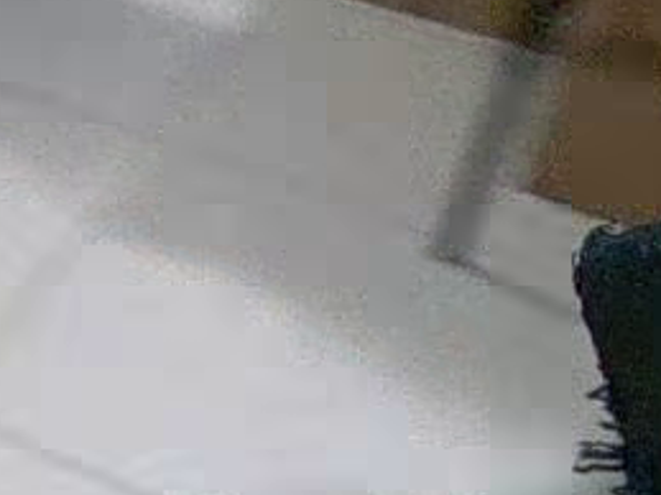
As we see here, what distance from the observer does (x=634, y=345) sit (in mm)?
100

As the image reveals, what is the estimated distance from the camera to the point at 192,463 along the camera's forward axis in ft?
3.382

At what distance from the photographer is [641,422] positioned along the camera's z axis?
101 millimetres

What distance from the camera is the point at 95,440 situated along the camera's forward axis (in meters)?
1.025

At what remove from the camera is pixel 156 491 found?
998 mm

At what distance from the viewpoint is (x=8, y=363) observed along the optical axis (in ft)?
3.510
